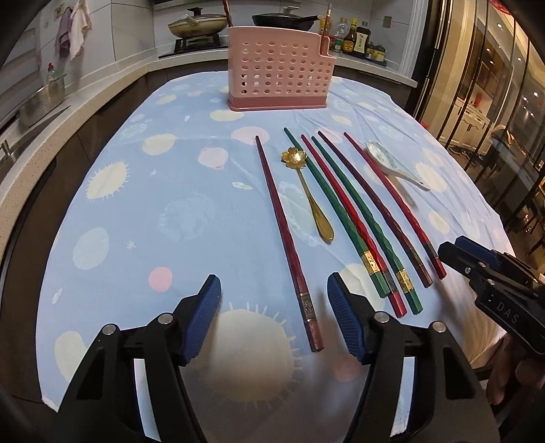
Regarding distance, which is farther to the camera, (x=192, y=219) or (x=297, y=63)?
(x=297, y=63)

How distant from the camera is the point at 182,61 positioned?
1.899 feet

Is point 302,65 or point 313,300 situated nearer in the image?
point 313,300

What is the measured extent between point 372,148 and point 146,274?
295 millimetres

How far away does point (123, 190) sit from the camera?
0.183 metres

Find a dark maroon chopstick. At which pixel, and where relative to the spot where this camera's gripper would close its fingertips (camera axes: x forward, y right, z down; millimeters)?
[380, 206], offset (62, 109, -50)

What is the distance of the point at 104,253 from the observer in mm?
137

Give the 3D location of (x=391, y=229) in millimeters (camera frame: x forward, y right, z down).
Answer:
(177, 113, 8)

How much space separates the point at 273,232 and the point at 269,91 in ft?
0.840

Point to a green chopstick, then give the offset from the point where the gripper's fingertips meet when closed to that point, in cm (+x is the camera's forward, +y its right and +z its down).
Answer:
[343, 214], offset (4.9, 6.3, -4.1)

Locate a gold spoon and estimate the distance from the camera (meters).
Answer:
(307, 191), 0.199 meters

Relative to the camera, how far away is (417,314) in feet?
0.414

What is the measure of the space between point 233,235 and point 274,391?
117mm

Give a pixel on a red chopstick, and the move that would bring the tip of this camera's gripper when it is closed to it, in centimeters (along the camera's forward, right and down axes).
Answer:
(358, 222), offset (4.6, 7.6, -3.4)

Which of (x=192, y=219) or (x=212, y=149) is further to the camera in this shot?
(x=212, y=149)

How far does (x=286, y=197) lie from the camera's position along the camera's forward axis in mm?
191

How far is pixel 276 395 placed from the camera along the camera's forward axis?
93 mm

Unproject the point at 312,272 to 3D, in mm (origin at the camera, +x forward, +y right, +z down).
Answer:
(147, 28, 37)

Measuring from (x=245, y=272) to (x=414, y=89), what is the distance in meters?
1.310

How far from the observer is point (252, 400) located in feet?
0.293

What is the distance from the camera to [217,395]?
0.293ft
